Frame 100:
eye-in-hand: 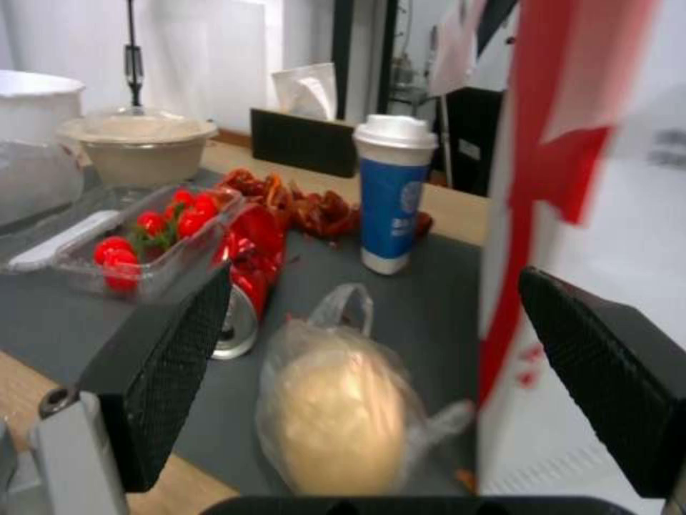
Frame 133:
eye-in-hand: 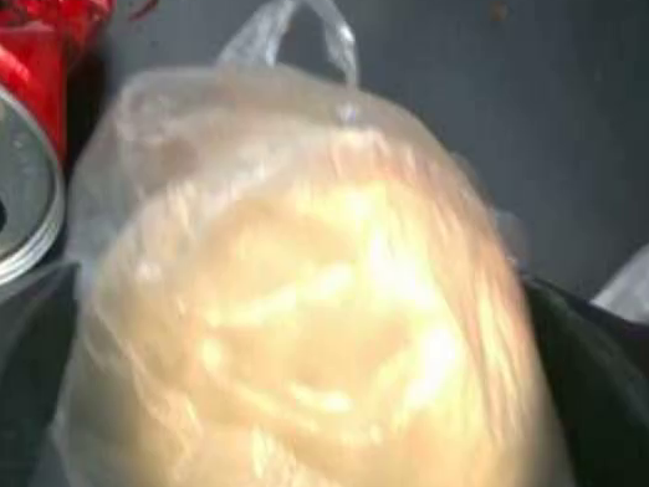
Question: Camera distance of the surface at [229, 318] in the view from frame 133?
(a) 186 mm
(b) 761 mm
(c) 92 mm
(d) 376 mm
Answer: c

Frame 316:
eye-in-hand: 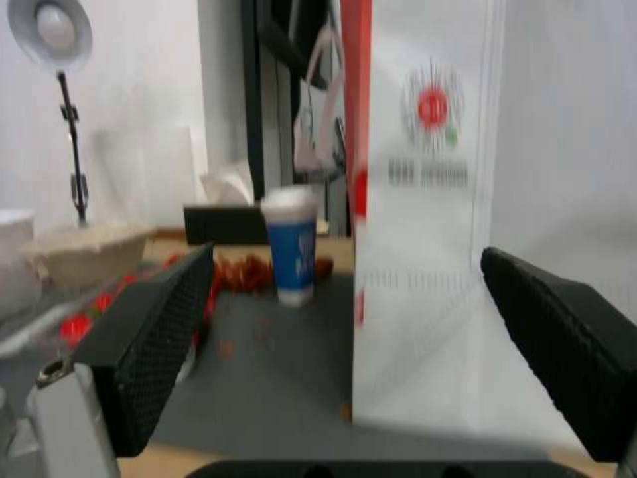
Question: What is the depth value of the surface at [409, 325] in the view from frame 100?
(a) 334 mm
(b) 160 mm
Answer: a

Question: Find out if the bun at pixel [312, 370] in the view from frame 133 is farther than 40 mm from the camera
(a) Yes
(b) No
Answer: a

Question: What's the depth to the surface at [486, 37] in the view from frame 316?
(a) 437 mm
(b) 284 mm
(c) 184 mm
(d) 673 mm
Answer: c

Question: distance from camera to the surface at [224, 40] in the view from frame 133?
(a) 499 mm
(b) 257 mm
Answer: b

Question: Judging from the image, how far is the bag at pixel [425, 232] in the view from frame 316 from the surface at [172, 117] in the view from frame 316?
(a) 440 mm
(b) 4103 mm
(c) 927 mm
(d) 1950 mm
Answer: c

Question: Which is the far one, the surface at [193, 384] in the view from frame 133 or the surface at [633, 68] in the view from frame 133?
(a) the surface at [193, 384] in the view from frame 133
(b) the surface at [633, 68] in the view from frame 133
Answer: b

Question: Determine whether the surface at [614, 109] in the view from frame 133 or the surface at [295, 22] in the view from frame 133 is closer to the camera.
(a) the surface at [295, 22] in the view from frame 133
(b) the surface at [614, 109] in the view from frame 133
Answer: b

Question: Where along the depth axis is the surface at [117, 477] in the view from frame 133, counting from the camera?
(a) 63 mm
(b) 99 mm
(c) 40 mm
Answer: b

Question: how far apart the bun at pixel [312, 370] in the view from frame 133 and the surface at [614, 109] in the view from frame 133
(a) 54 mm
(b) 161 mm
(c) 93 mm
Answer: b

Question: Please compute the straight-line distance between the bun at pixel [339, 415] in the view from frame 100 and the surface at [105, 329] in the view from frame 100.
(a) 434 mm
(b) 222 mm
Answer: b

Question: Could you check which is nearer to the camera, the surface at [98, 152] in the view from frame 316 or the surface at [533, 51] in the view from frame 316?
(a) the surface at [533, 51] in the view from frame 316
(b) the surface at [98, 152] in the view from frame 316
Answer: a

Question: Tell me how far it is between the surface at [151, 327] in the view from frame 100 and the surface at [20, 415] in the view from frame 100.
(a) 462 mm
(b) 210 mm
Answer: b

